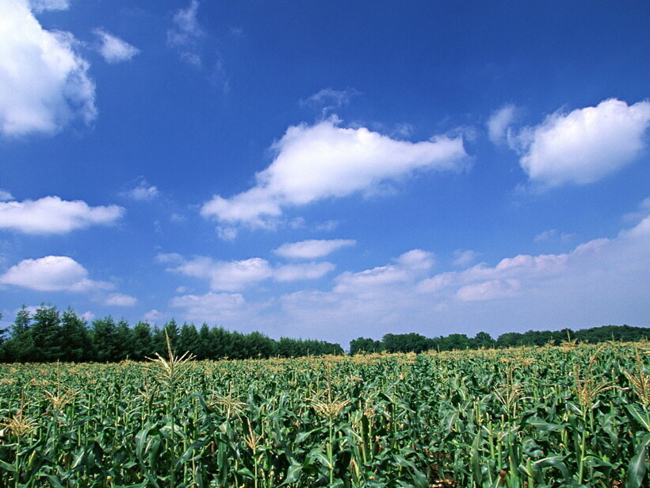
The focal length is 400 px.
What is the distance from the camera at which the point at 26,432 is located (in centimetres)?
458

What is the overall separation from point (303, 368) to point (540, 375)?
776cm

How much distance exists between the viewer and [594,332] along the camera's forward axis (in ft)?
245

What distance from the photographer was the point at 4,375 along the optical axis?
1653 centimetres

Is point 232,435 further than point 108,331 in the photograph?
No

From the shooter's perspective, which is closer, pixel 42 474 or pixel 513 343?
pixel 42 474

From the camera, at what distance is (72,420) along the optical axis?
564 centimetres

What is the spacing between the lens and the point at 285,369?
55.7ft

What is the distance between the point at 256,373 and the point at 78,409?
941 centimetres

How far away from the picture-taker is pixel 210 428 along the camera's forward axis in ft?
17.8

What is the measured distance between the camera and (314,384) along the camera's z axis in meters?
11.5

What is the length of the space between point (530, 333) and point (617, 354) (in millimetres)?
48016

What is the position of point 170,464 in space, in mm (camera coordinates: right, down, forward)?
(-1963, 2784, 4716)

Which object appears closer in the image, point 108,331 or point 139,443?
point 139,443

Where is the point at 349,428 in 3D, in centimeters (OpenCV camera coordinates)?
(25, 233, 502)

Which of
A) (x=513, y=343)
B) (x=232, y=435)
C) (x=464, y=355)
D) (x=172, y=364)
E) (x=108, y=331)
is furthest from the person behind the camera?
(x=108, y=331)

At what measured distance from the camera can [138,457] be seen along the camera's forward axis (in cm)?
454

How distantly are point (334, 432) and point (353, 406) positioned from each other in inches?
33.1

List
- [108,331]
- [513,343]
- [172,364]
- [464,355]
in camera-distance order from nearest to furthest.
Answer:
1. [172,364]
2. [464,355]
3. [513,343]
4. [108,331]

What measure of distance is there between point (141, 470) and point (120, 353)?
7045 centimetres

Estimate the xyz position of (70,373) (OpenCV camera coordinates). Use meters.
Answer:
(-10.71, 5.47, 15.25)

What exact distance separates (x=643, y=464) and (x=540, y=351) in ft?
70.4

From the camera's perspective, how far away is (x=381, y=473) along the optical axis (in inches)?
201
